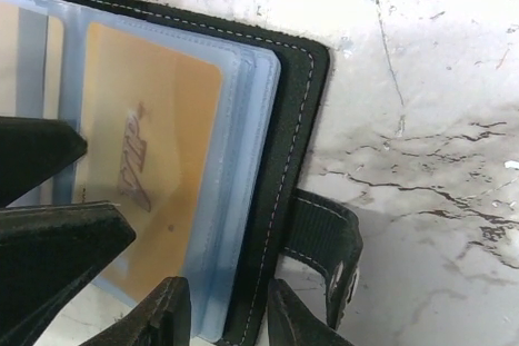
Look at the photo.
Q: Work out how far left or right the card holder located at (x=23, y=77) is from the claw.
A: I'd say 7.0 centimetres to the left.
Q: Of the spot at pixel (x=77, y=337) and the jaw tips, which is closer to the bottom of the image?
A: The spot at pixel (x=77, y=337) is nearer the bottom of the image than the jaw tips.
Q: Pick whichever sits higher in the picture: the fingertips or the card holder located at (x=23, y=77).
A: In the picture, the card holder located at (x=23, y=77) appears higher than the fingertips.
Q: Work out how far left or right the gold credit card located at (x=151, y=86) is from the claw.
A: I'd say 2.2 centimetres to the left.
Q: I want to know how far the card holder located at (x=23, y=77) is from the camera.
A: Roughly 16.5 centimetres.
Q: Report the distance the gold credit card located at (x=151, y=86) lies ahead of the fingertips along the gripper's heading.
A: The gold credit card located at (x=151, y=86): 4.3 centimetres.
